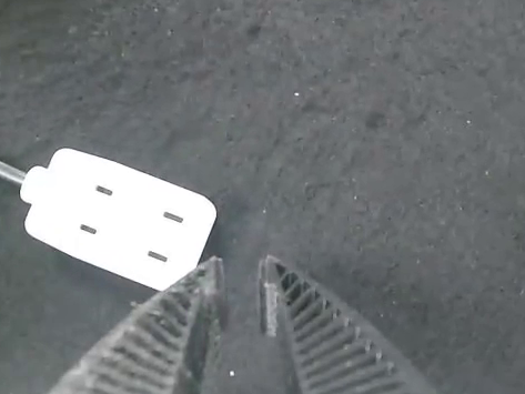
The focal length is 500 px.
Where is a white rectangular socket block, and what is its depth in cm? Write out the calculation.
Pixel: (119, 219)
Edge pixels: (24, 182), (202, 251)
Size in the image = sqrt((202 - 24)^2 + (251 - 182)^2) = 191 px
Real size ≈ 5.6 cm
Distance = focal length * real size / size in the image = 500 * 5.6 / 191 = 14.7 cm
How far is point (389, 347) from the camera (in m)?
0.10
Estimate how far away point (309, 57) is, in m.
0.17
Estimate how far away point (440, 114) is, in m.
0.17
